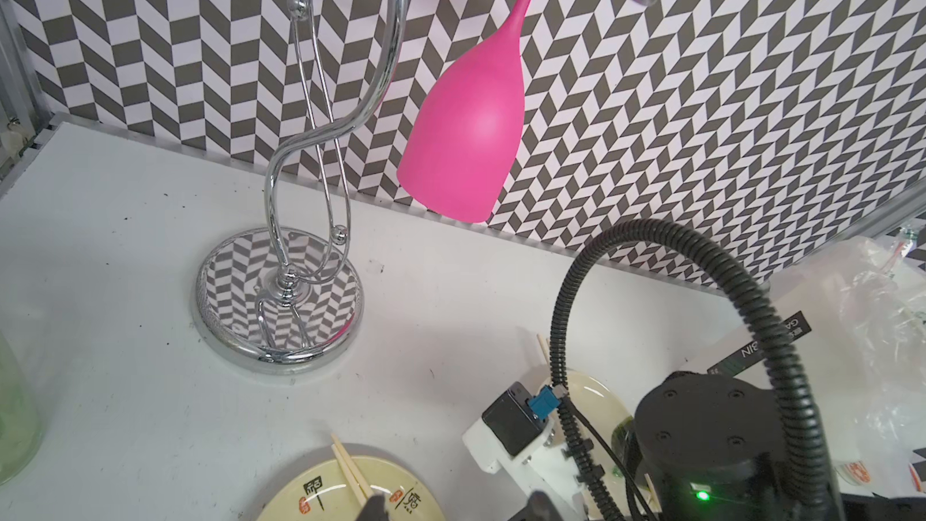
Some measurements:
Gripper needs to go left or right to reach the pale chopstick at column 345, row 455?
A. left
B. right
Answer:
A. left
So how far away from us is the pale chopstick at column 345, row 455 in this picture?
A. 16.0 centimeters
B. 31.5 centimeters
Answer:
B. 31.5 centimeters
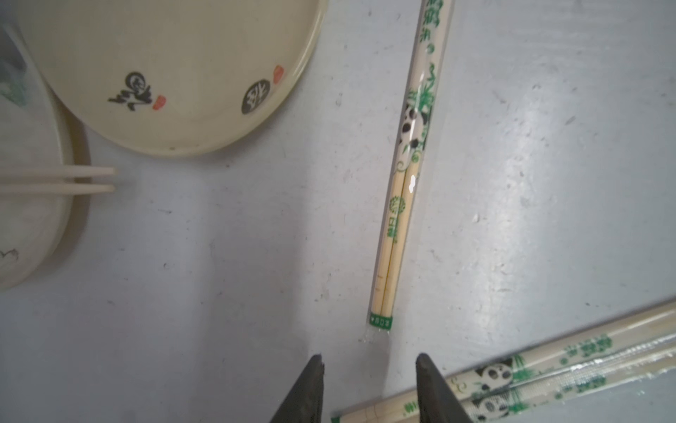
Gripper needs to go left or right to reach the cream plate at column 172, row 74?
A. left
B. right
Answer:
A. left
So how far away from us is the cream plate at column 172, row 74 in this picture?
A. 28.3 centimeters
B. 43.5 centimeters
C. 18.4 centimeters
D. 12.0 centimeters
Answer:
D. 12.0 centimeters
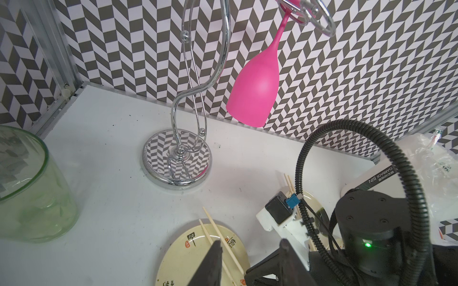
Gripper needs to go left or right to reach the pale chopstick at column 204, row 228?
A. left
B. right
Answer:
A. left
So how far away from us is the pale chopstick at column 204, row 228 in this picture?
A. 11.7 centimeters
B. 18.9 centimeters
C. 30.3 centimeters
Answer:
C. 30.3 centimeters
